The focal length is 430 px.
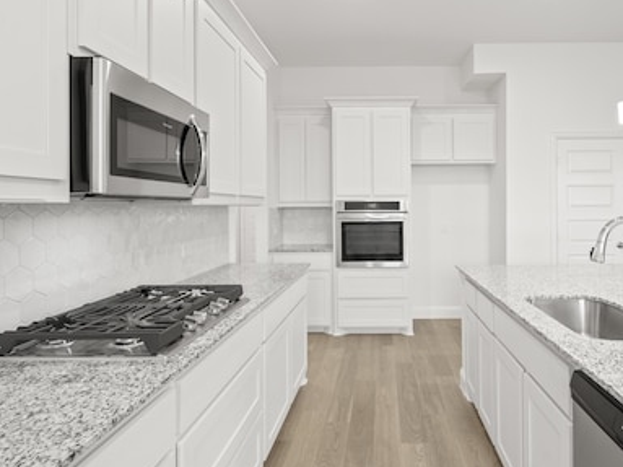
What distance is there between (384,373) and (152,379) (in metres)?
2.62

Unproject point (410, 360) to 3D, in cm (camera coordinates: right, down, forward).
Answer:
(88, 109, 370)

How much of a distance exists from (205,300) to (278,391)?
871 mm

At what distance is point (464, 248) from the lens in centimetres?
487

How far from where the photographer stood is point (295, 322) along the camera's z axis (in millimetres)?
2858

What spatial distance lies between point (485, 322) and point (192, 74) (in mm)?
1881

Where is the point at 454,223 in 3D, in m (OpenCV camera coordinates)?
(1.69, -0.12, 4.87)

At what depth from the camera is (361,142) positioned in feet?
14.4

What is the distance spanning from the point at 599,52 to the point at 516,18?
117 cm

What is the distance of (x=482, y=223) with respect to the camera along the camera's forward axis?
4816 mm

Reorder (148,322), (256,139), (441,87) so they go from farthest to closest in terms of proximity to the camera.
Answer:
(441,87) > (256,139) > (148,322)

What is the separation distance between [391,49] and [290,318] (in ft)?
9.91

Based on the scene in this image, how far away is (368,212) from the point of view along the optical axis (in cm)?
441

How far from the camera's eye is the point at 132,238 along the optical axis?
2191mm

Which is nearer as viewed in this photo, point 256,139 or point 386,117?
point 256,139

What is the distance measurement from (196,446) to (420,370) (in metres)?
2.46

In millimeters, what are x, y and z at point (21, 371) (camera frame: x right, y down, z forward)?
(-726, 349, 1260)

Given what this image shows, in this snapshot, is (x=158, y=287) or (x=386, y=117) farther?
(x=386, y=117)

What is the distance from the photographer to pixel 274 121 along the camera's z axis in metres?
4.72

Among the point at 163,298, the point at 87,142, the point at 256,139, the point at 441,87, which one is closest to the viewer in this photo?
the point at 87,142

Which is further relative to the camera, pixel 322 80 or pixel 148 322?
pixel 322 80

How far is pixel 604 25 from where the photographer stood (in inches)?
135

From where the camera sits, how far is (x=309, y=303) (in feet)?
15.1
